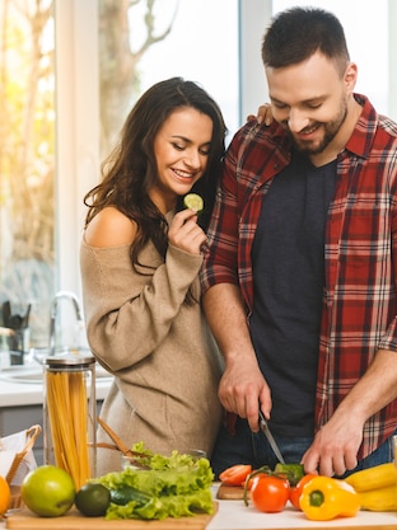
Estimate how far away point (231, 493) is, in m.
2.287
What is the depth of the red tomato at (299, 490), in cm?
219.5
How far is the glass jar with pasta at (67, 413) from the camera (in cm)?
228.7
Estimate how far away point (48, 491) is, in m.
2.109
